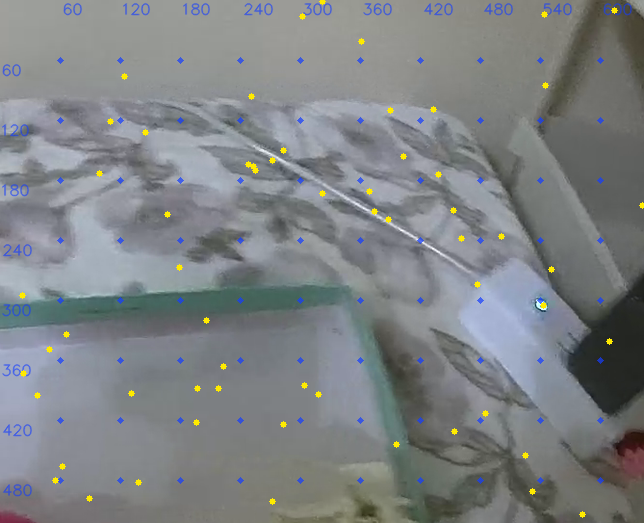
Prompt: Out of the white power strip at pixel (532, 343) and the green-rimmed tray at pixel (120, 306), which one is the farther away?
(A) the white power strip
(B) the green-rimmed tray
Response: (A) the white power strip

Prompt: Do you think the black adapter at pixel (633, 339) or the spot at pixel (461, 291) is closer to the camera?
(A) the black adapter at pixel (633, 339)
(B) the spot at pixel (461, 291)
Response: (A) the black adapter at pixel (633, 339)

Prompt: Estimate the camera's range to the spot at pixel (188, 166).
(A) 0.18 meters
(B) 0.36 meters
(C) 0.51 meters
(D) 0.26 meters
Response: (B) 0.36 meters

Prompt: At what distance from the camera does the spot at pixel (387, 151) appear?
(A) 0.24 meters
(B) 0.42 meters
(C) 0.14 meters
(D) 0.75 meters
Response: (B) 0.42 meters

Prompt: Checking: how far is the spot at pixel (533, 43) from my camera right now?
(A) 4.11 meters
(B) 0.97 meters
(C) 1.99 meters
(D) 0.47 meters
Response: (D) 0.47 meters

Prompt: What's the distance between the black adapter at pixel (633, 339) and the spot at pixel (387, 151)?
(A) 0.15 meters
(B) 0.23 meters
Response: (B) 0.23 meters

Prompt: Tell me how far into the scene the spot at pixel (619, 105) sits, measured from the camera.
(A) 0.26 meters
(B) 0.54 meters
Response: (B) 0.54 meters

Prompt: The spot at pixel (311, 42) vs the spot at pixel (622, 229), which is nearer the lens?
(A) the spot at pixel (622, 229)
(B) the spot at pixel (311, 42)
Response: (B) the spot at pixel (311, 42)

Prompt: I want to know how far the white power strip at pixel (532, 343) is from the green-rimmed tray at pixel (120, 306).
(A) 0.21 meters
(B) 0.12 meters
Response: (A) 0.21 meters

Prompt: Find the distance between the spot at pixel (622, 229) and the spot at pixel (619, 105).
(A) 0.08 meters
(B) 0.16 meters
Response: (B) 0.16 meters

